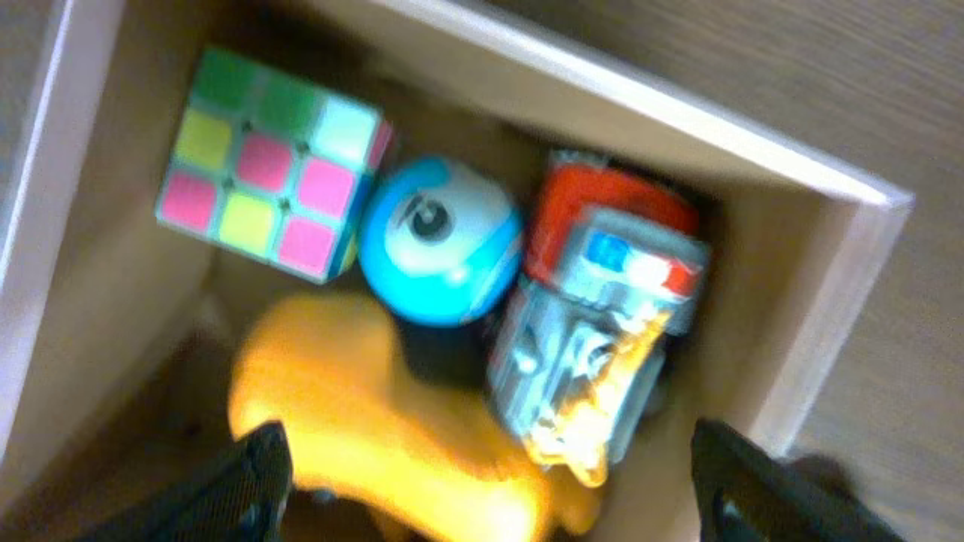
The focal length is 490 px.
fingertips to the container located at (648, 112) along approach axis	5 centimeters.
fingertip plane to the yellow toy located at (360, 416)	5 centimeters.
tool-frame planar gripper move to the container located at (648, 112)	4 centimeters right, then 6 centimeters up.
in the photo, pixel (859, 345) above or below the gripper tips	Above.
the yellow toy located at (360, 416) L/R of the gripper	Left.
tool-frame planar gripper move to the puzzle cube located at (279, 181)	6 centimeters left, then 3 centimeters up.
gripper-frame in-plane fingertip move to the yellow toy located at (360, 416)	4 centimeters left, then 4 centimeters down.
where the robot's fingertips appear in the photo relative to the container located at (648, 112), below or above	Below.
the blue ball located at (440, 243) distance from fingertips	8 centimeters.
